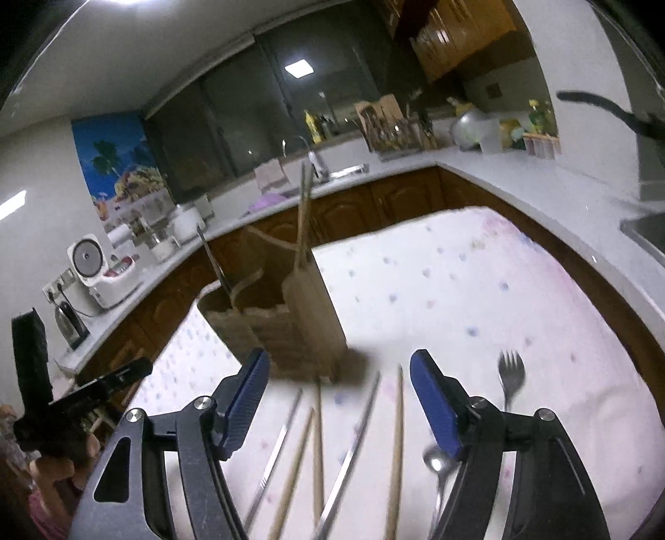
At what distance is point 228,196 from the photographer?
187.4 centimetres

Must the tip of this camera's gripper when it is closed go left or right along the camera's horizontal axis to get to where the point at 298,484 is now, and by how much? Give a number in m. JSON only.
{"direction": "left", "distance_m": 0.038}

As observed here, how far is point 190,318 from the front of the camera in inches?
23.08

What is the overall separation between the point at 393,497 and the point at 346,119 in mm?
2001

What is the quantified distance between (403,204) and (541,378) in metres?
1.17

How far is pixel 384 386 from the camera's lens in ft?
0.86

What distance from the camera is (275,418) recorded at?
10.51 inches

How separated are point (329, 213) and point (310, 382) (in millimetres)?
1121

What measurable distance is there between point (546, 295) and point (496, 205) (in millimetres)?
395

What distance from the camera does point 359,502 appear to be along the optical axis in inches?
6.26

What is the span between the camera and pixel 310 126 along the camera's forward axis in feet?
5.01

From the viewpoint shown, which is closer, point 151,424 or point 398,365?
point 151,424

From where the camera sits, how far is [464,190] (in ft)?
2.63

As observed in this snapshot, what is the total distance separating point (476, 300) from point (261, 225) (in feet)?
4.24

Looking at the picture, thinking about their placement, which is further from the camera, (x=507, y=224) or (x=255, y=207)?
(x=255, y=207)

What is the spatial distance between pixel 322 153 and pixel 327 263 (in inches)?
53.92

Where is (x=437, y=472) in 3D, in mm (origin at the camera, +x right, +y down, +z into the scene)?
(84, 157, 160)

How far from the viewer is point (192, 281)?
1326 mm

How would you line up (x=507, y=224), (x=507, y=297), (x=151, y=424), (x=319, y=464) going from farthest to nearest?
(x=507, y=224), (x=507, y=297), (x=319, y=464), (x=151, y=424)

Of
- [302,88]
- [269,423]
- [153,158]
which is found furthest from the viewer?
[153,158]

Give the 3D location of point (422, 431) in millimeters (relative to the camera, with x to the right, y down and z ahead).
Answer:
(78, 136, 200)

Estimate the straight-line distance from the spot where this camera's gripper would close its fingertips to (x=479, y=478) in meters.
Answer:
0.09

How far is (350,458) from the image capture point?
20.0 cm

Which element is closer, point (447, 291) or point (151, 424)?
point (151, 424)

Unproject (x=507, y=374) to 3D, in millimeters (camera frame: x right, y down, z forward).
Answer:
(172, 90, 205)

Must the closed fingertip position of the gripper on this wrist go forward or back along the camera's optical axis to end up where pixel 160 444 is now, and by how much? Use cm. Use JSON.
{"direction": "back", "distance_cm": 7.1}

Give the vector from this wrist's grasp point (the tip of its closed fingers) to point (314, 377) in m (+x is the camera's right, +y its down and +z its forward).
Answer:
(-0.028, 0.074, 0.165)
